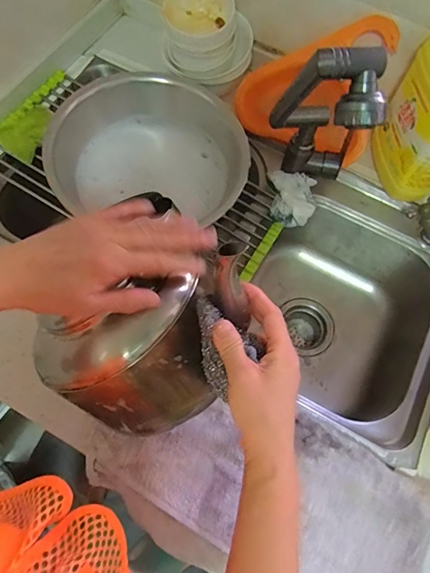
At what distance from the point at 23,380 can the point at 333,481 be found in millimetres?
405

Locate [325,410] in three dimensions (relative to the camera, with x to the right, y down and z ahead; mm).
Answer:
(150, 168, 547)

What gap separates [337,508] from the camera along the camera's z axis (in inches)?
18.54

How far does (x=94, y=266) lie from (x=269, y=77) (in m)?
0.516

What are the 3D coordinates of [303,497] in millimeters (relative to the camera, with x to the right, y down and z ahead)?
(104, 248, 476)

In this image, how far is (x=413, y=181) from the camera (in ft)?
1.949

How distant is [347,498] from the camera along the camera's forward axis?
47.4cm

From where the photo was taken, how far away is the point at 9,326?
0.537 meters

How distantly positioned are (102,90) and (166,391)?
18.47 inches

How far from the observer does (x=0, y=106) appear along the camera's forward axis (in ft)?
2.129

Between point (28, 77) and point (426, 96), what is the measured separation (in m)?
0.614

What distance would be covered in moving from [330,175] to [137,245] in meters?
0.412

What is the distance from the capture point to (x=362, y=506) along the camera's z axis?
0.472m

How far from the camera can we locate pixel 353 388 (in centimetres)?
69.6

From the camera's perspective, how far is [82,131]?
61.9 cm

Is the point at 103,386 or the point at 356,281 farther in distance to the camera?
the point at 356,281

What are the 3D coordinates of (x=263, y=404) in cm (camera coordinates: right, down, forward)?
(3.7, 8.9, 30.5)

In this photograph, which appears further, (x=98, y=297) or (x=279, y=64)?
(x=279, y=64)

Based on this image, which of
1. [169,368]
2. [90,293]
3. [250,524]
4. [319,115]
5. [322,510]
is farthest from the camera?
[319,115]

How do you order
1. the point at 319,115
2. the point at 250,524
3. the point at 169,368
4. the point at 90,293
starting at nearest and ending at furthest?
the point at 250,524 → the point at 90,293 → the point at 169,368 → the point at 319,115

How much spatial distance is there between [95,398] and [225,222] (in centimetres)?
37.4

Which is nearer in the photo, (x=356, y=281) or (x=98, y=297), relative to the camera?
(x=98, y=297)

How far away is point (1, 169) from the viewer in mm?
647
